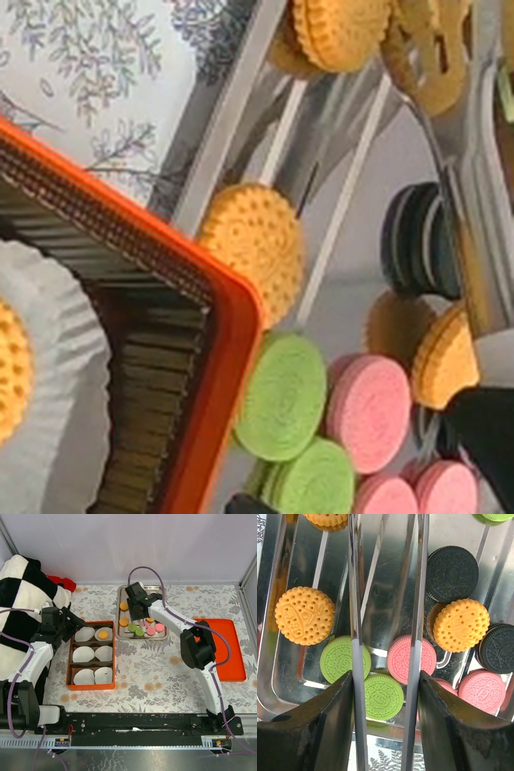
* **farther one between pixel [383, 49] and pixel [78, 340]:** pixel [383, 49]
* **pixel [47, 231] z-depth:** 29.2 centimeters
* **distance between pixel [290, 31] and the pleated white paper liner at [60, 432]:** 16.7 centimeters
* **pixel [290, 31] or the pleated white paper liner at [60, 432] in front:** the pleated white paper liner at [60, 432]
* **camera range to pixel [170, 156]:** 37.0 centimeters
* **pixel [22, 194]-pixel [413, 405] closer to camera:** pixel [22, 194]
